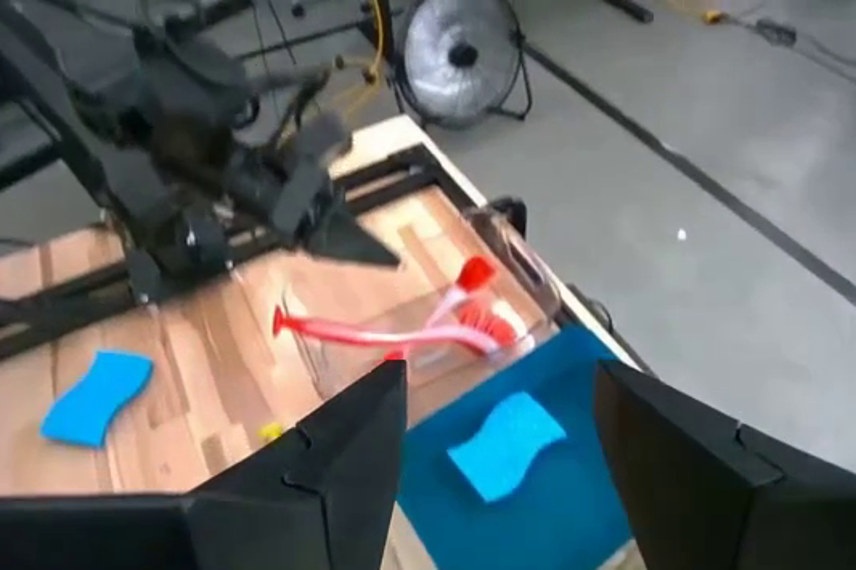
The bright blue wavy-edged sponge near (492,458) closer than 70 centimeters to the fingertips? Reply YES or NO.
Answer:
YES
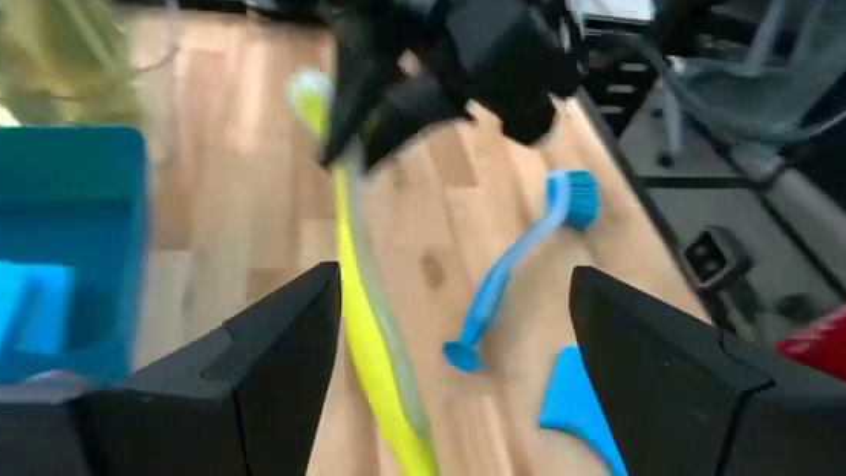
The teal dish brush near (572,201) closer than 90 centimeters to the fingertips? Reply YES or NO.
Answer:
YES
